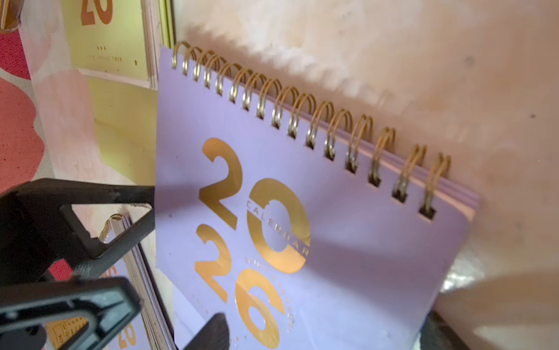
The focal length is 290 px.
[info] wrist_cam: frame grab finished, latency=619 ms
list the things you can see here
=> a purple spiral-bound calendar, parts of other calendars, black gripper fingers and a pale shiny surface.
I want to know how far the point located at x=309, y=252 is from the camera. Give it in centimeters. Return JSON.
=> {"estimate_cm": 10.8}
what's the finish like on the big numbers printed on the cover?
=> shiny metallic gold
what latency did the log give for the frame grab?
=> 619 ms
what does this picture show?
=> a close-up of a purple 2026 desk calendar with gold rings, with black gripper fingers nearby and more calendars at the left edge.
